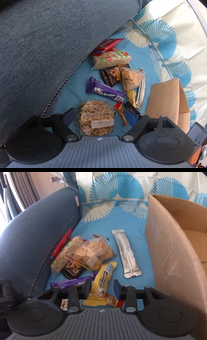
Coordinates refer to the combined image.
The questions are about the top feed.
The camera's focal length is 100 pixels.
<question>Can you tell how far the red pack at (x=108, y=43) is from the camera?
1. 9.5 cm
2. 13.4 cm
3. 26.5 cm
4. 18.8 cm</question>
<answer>3</answer>
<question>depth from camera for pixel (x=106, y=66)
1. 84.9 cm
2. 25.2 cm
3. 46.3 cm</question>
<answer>2</answer>
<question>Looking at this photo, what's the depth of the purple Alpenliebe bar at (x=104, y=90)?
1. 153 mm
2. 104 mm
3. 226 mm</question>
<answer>3</answer>
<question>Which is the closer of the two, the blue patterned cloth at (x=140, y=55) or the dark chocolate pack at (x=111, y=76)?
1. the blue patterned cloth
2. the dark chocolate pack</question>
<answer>2</answer>
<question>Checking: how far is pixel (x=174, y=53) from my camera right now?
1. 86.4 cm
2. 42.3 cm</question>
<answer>2</answer>
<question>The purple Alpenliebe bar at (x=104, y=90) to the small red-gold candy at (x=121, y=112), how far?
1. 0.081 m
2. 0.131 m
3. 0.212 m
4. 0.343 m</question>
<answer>1</answer>
